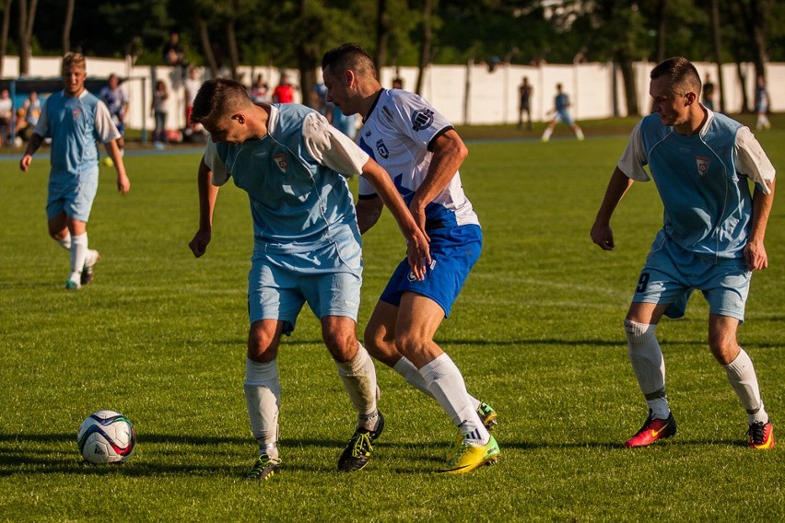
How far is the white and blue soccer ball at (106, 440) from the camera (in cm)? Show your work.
Edges: (77, 437), (135, 437)
Physical size ~ 28.0 cm
Apparent size = 135 - 77 = 58 px
Focal length ~ 2360 px
Distance = focal length * physical size / apparent size = 2360 * 28.0 / 58 = 1139.3 cm
